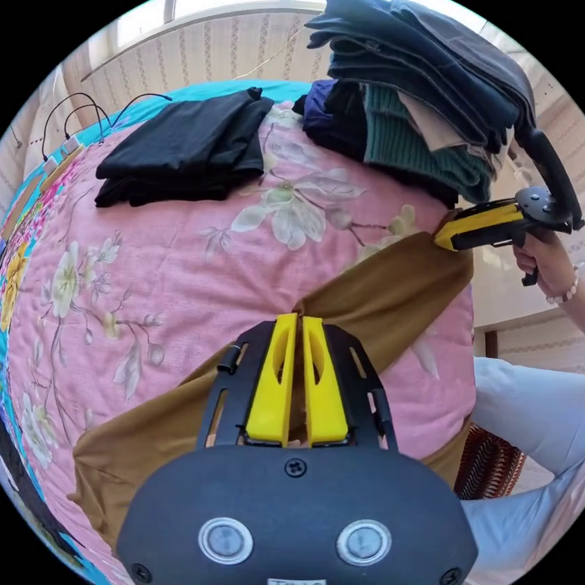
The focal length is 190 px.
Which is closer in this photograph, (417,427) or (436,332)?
(417,427)

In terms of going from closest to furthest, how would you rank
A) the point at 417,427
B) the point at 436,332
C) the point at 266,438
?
the point at 266,438 < the point at 417,427 < the point at 436,332

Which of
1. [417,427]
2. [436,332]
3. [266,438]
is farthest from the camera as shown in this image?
[436,332]

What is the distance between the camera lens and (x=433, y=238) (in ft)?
0.771

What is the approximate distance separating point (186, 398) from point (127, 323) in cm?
10.6

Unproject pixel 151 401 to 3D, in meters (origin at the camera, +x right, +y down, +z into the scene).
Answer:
(-0.137, 0.099, 0.138)

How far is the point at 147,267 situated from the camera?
0.188 meters

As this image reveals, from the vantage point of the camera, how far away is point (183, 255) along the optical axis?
19.6 centimetres

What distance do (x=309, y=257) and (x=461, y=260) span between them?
0.799ft

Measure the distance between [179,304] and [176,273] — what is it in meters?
0.036

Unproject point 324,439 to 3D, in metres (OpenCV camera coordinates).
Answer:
(0.011, 0.050, 0.054)

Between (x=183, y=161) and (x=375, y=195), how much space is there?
0.262 m

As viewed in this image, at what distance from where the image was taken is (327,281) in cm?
20.0

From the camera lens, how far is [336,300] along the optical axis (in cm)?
19.0

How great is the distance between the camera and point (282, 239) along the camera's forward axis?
20.9cm

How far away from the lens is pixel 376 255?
0.696 ft

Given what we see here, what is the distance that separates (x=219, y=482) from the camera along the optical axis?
0.114ft

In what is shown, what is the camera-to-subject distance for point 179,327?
17.1 cm

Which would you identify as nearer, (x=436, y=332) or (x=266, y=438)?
(x=266, y=438)

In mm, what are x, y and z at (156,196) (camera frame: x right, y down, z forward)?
(-188, -137, 217)

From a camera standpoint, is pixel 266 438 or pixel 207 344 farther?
pixel 207 344

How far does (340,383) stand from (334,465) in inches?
1.45

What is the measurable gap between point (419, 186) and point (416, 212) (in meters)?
0.065
